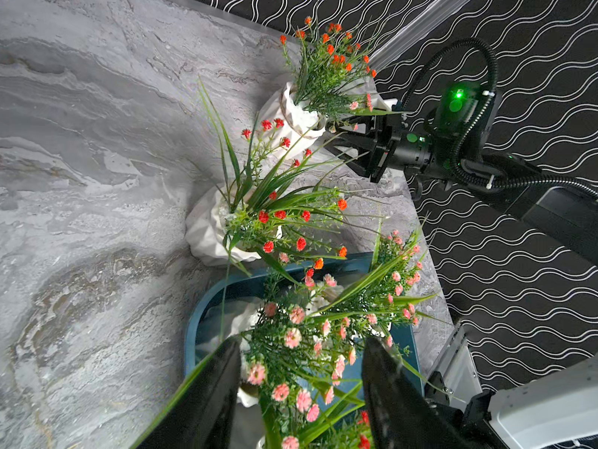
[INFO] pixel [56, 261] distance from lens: 22.2 centimeters
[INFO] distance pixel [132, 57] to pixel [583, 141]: 76.6 centimeters
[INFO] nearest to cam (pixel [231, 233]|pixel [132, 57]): Pixel [231, 233]
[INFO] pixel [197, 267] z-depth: 29.6 centimeters
